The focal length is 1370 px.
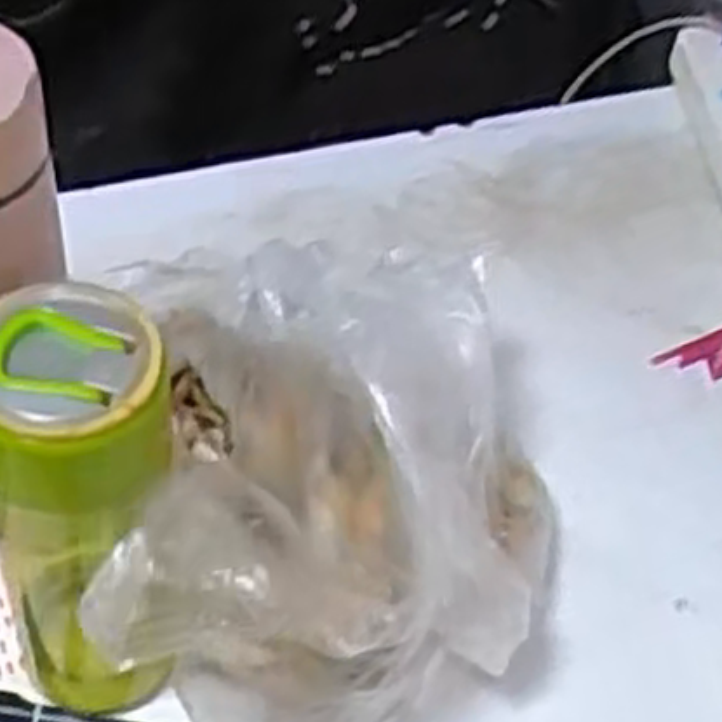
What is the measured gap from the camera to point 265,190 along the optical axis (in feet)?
2.489

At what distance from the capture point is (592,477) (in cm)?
64.6

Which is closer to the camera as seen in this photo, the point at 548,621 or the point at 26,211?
the point at 26,211

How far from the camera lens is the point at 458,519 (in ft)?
1.648

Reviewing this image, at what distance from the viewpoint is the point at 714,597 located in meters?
0.600

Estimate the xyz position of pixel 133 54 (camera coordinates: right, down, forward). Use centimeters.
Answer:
(-24.9, -33.3, 150.2)

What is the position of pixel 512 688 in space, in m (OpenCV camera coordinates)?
(0.062, 0.135, 0.562)

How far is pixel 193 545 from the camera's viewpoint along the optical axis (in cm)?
47.3

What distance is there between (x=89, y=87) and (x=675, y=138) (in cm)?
84.2

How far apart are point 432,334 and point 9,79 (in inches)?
8.08

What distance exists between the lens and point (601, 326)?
0.706 m

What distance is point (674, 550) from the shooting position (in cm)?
61.8

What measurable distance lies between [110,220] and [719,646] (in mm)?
383

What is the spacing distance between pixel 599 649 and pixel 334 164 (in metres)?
0.322

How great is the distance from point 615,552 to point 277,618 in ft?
0.773

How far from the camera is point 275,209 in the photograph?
753 mm

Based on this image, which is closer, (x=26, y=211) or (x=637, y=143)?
(x=26, y=211)

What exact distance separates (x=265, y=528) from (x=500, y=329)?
0.241 meters

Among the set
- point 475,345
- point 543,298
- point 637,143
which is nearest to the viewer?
point 475,345

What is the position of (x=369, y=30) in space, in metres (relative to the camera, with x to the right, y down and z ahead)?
(0.009, -0.381, 1.604)

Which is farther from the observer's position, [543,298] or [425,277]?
[543,298]

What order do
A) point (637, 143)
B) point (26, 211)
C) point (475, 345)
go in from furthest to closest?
point (637, 143) → point (475, 345) → point (26, 211)

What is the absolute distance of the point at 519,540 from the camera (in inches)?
23.13
